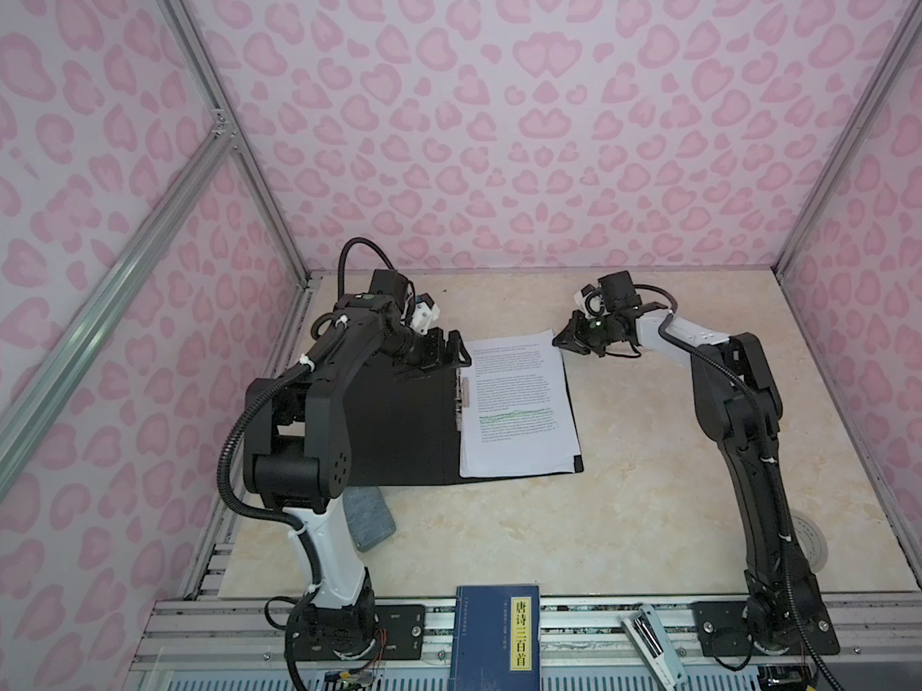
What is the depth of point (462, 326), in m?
1.125
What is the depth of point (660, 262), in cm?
125.8
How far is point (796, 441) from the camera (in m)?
0.657
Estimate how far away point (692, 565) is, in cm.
81.9
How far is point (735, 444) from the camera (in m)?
0.645
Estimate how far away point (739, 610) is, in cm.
76.5
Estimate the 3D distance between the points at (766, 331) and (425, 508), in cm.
82.2
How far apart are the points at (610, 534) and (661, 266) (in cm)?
68.0
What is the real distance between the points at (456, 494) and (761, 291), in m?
0.854
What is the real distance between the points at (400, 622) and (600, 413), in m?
0.492
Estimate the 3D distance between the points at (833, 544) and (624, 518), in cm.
34.5
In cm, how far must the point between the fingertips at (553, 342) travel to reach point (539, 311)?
11.4
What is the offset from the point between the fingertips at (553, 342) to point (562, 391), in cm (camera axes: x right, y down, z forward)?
1.3, 9.4, -6.6
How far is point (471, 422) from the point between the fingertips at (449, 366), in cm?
11.9
